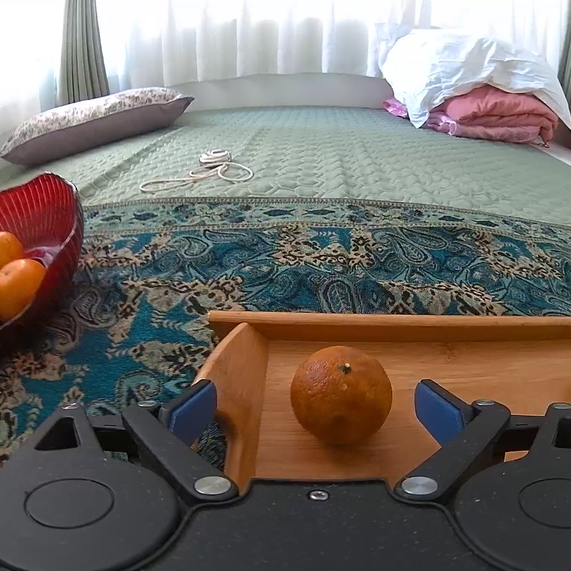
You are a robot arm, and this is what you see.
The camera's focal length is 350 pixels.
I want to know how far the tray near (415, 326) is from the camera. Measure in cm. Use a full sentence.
Looking through the camera, the tray near (415, 326) is about 23.9 cm away.
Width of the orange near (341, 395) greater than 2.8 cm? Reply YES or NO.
YES
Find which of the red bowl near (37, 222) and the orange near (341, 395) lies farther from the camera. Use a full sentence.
Looking at the red bowl near (37, 222) and the orange near (341, 395), the one further back is the red bowl.
